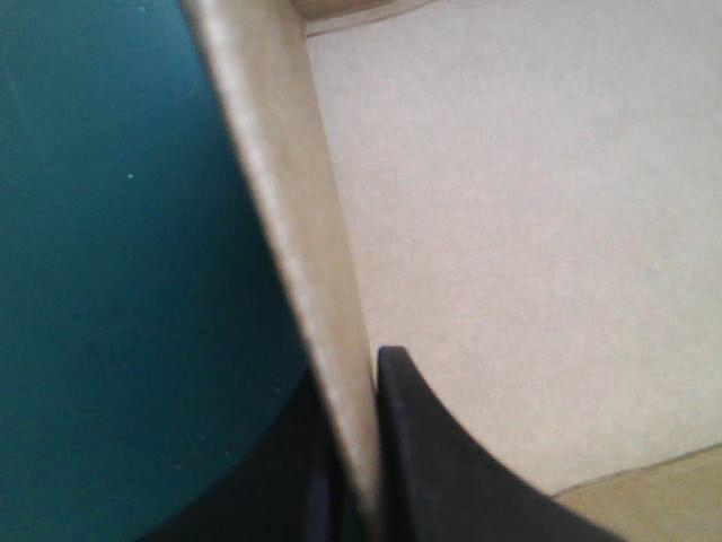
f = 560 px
The real-world distance between pixel x=93, y=148 and pixel x=177, y=133 is approximately 2 cm.
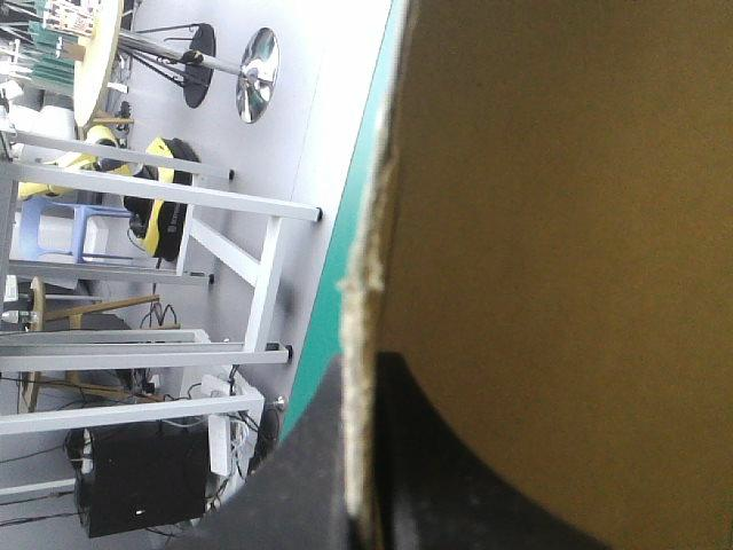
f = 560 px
The real-world distance between pixel x=110, y=363 and pixel x=107, y=462 is approximately 48 cm.
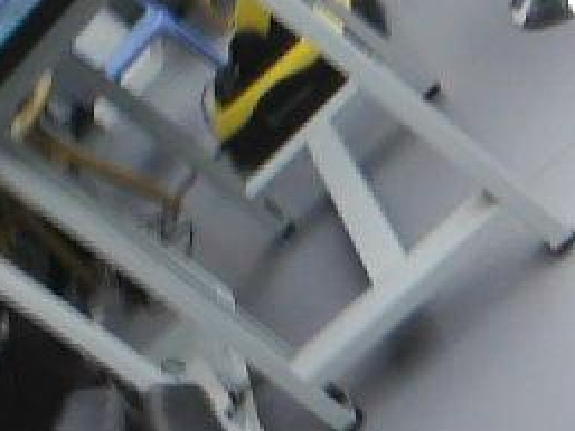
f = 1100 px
The real-world distance between pixel x=515, y=329 and pixel x=334, y=97 is approximately 130 cm.
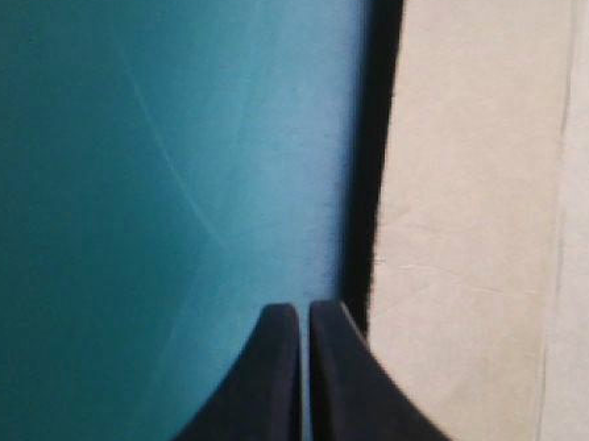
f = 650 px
The real-world distance between pixel x=356, y=83 and pixel x=34, y=298 is approximately 17 cm.
